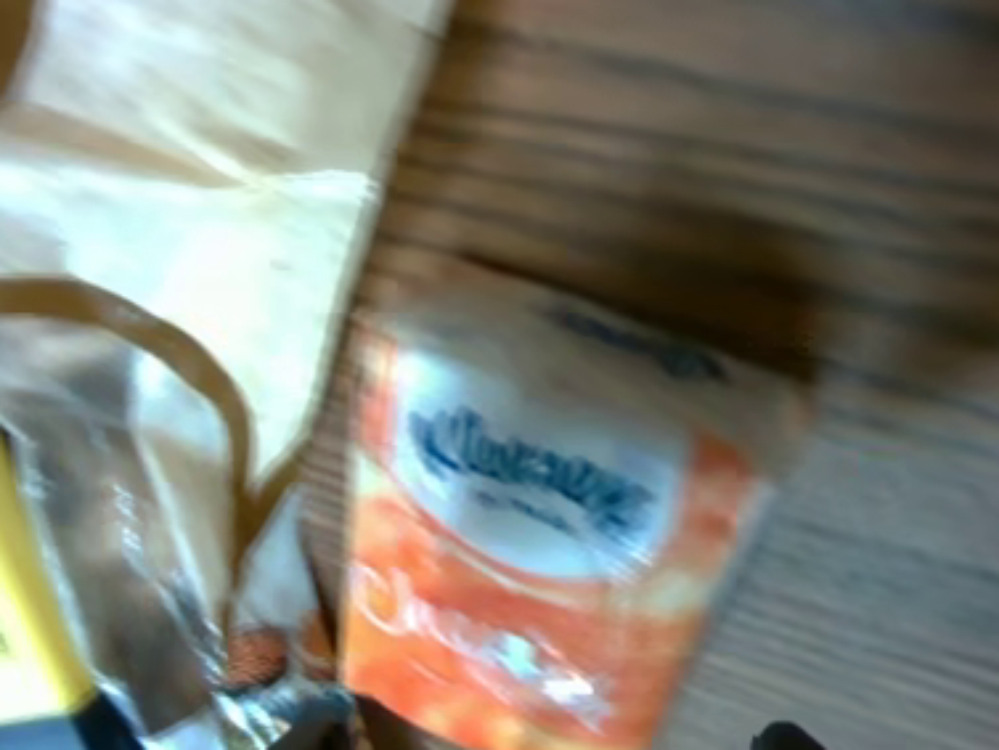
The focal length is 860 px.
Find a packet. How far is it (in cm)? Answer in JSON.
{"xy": [576, 446], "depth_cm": 9.7}
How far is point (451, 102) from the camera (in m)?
0.110
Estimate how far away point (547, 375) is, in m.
0.099
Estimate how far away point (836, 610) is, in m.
0.128
